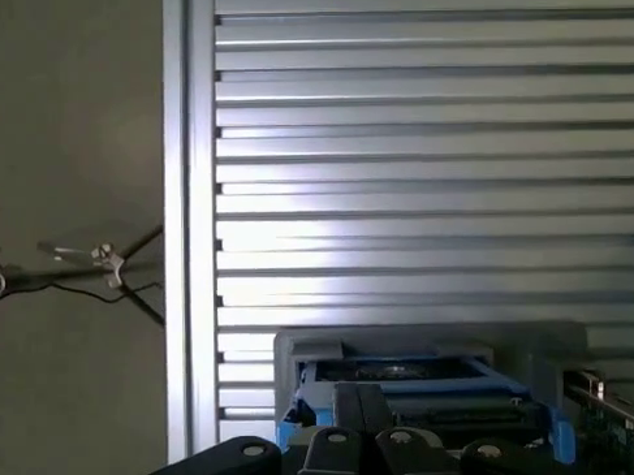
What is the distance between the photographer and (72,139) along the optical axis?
1.235m

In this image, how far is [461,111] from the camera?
0.365 meters

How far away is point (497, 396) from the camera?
9.02 inches

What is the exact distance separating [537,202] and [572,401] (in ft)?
0.447

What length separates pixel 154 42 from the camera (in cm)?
123.5

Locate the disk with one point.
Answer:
(402, 376)

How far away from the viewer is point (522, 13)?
0.367 meters

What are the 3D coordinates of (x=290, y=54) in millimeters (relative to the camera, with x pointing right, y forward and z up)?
(-19, 370, 131)

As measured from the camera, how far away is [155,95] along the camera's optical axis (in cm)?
122.9

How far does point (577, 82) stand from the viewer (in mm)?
365

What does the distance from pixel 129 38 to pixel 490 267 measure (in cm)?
116.2

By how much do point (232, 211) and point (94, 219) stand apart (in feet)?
3.202

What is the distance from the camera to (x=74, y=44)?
124.7 cm

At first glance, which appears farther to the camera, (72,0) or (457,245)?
(72,0)

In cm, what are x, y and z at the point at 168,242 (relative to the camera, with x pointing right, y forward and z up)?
(-10.6, 36.8, -0.4)

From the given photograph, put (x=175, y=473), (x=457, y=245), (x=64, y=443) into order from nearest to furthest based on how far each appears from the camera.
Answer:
(x=175, y=473), (x=457, y=245), (x=64, y=443)

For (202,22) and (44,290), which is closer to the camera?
(202,22)
